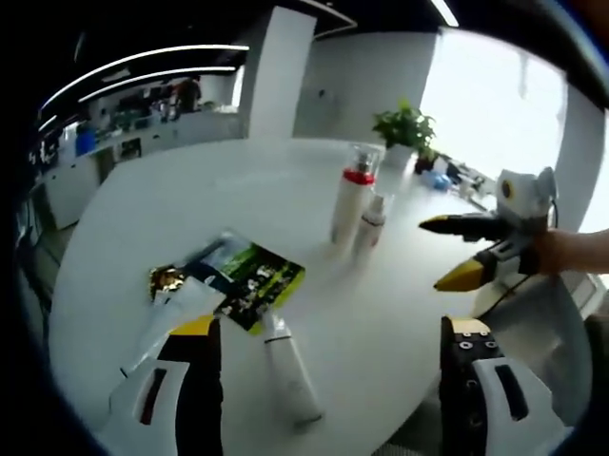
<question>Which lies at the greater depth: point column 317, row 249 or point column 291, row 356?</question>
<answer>point column 317, row 249</answer>
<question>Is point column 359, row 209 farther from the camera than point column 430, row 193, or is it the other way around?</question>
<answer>point column 430, row 193</answer>
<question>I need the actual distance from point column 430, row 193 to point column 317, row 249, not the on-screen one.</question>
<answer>about 24.7 inches</answer>
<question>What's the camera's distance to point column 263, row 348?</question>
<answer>about 6.9 inches</answer>
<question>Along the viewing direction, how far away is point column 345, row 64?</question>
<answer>about 87.1 inches</answer>
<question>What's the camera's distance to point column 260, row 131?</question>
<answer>about 94.9 inches</answer>
